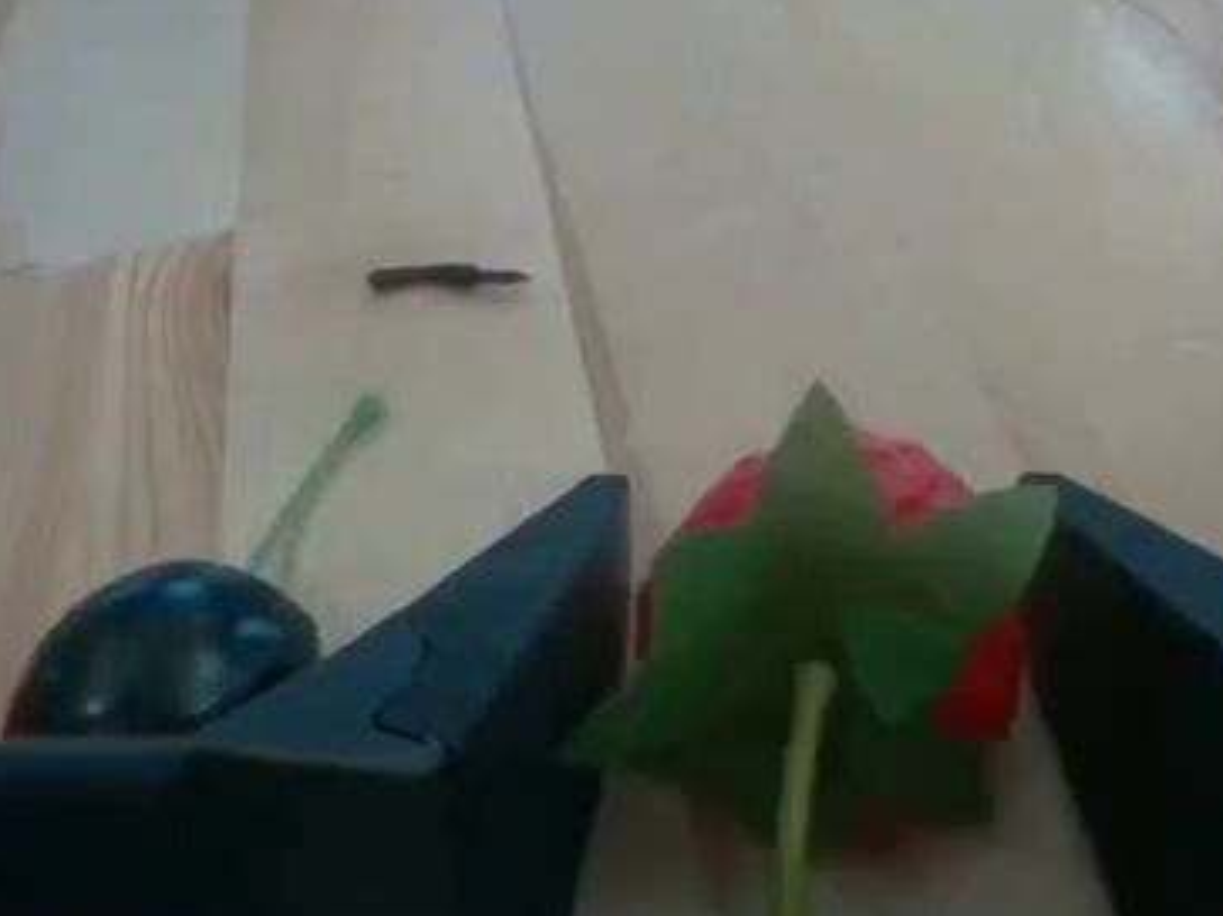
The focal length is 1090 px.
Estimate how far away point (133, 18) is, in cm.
19.1
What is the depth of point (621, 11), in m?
0.178
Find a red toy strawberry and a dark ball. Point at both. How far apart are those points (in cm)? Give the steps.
Red toy strawberry: at (820, 695), depth ≈ 8.4 cm
Dark ball: at (183, 638), depth ≈ 9.4 cm
Offset in the image plane ≈ 5.4 cm
Depth offset = 9.4 − 8.4 = 1.0 cm
Straight-line distance = √(offset in the image plane² + depth offset²) = √(5.4² + 1.0²) = 5.5 cm
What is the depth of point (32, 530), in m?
0.123
